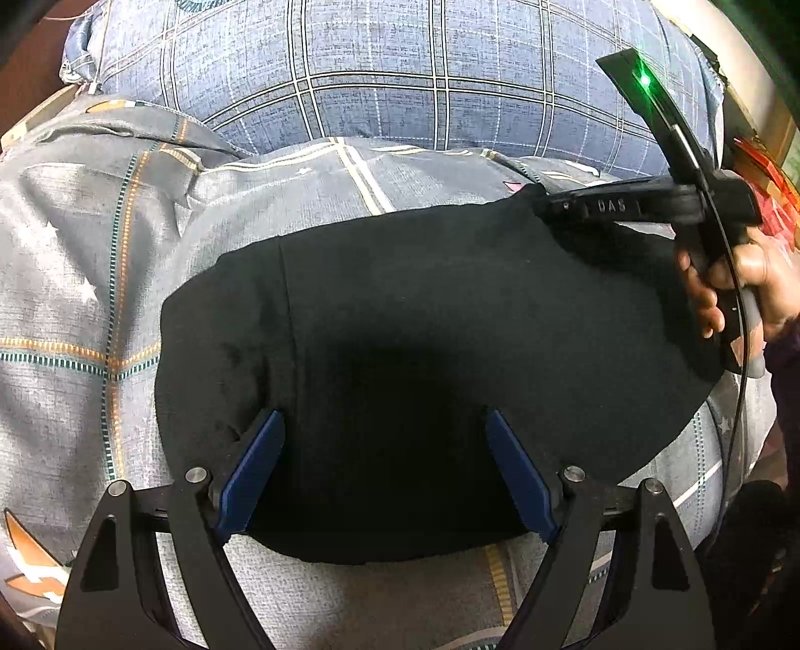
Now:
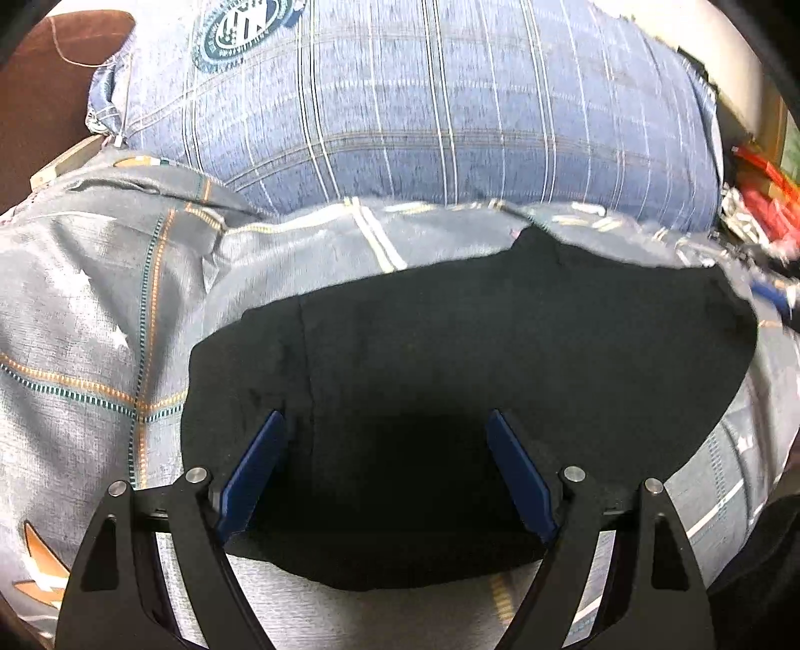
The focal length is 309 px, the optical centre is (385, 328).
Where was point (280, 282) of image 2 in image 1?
[258, 223]
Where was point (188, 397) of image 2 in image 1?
[162, 352]
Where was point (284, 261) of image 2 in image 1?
[263, 202]
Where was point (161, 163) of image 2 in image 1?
[136, 105]
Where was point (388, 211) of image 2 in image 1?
[376, 151]
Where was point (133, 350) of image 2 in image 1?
[102, 302]
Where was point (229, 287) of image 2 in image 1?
[203, 229]
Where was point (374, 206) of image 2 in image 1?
[360, 146]
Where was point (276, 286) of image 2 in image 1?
[254, 228]
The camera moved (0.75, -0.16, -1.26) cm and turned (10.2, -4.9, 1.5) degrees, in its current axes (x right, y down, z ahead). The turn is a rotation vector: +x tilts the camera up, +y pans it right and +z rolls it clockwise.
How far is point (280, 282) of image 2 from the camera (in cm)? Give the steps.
In image 1: (258, 223)
Lens distortion: too large to triangulate
Depth ≈ 25.1 cm
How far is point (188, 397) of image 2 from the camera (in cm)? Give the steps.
In image 1: (162, 352)
Lens distortion: too large to triangulate
Depth ≈ 14.3 cm
